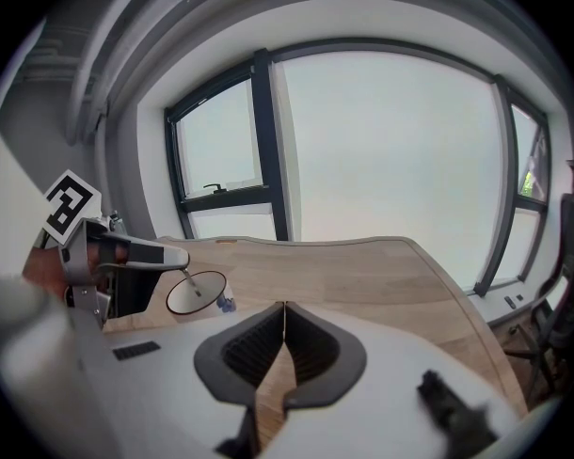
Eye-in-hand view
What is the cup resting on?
The cup is on the wooden table.
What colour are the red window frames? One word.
Black
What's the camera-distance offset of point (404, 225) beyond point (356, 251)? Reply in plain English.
Point (404, 225) is farther from the camera than point (356, 251) by 12.9in.
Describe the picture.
A fisheye view shows black gripper jaws in front of a wooden table by large windows, with a second gripper bearing a black-and-white marker reaching toward a dark-rimmed cup at the left.
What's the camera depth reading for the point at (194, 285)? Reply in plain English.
The depth of the point at (194, 285) is 6.4in.
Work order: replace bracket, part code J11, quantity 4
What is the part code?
J11
